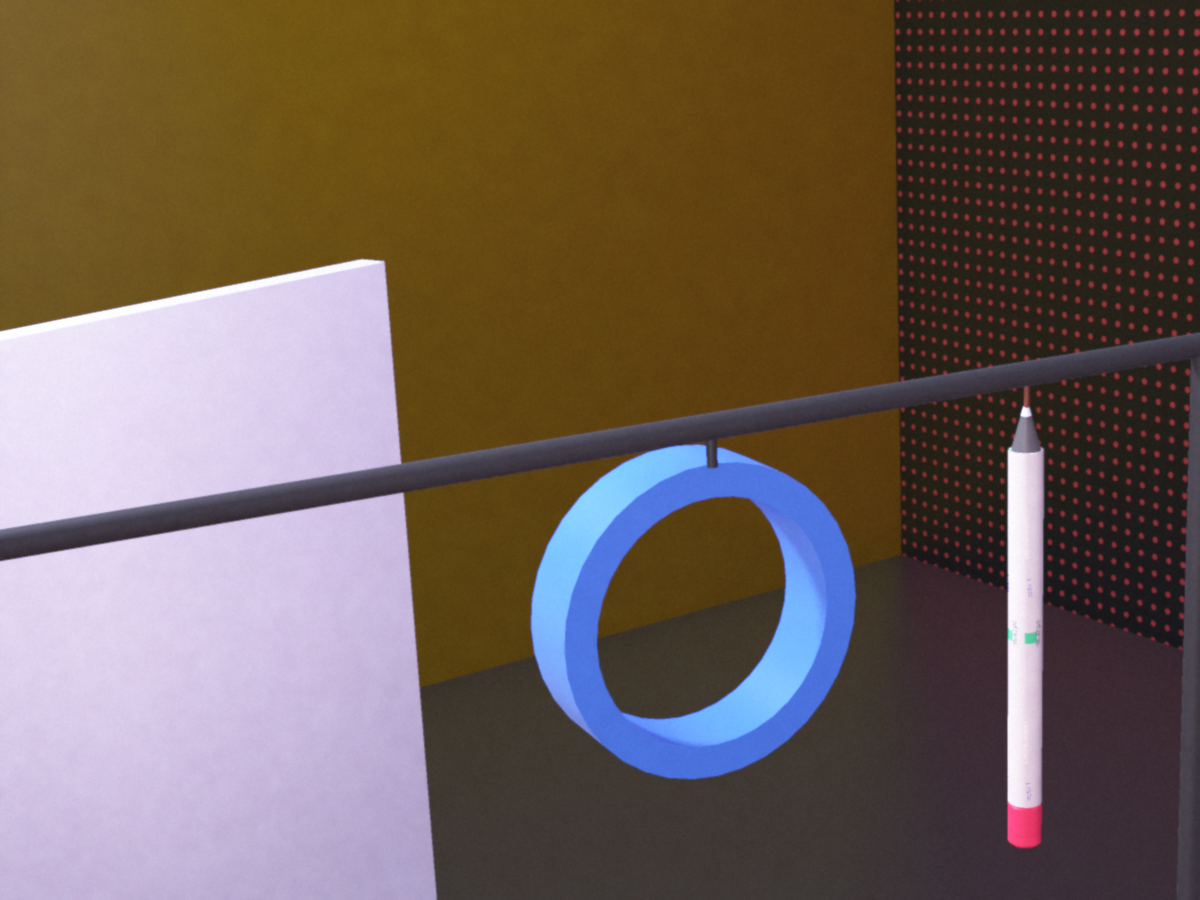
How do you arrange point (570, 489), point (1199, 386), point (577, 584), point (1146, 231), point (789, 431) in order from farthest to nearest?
point (789, 431) → point (570, 489) → point (1146, 231) → point (1199, 386) → point (577, 584)

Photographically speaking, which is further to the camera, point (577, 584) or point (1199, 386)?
point (1199, 386)

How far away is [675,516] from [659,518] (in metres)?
3.687

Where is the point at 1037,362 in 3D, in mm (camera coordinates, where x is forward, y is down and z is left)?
(579, -27, -134)

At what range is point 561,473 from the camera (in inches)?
158.62

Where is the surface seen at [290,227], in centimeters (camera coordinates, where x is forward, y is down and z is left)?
(358.7, -42.3, 58.8)

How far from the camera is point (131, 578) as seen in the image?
1023 mm

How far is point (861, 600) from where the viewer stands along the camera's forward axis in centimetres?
431.2

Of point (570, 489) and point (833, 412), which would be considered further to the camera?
point (570, 489)

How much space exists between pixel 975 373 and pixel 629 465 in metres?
0.110

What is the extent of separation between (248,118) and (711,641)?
149.3cm

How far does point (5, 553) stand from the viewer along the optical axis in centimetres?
45.6

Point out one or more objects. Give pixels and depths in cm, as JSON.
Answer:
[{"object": "pen", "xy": [1025, 634], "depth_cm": 59.6}]

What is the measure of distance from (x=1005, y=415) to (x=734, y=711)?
3.754 metres

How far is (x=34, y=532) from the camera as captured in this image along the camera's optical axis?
0.459m

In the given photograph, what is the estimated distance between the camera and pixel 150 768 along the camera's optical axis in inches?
41.30

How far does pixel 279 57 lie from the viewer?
11.525 ft

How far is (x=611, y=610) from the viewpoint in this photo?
13.676 feet
